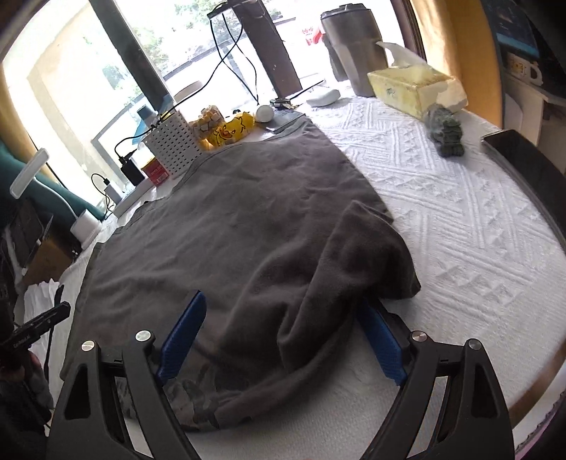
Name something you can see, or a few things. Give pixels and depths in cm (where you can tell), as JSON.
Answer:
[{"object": "yellow tissue box", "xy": [410, 88], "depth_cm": 16.8}, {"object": "shirt", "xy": [230, 219], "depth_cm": 21.1}, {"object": "folded-over sleeve", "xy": [371, 255], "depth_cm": 9.8}, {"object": "phone", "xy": [509, 149]}]

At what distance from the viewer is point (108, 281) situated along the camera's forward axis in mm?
257

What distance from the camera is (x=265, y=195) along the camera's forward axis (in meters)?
0.197

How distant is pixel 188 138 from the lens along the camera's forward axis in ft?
1.222

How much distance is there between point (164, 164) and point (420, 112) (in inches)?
17.60

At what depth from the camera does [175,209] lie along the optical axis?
0.288 meters

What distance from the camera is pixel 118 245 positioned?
0.322m

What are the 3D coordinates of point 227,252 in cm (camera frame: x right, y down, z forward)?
(-4.6, 1.9, 18.4)

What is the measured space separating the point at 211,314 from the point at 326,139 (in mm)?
216

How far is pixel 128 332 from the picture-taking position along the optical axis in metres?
0.175

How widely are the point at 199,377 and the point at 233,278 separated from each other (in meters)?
0.081

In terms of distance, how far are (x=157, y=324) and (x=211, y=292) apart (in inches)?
2.80

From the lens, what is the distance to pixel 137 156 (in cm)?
42.9

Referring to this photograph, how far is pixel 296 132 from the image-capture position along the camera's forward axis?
275 mm

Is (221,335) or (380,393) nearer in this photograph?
(380,393)

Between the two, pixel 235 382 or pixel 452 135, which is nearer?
pixel 235 382

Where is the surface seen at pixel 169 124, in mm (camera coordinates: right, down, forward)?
(-209, -203, 340)

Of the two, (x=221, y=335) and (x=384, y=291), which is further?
(x=221, y=335)
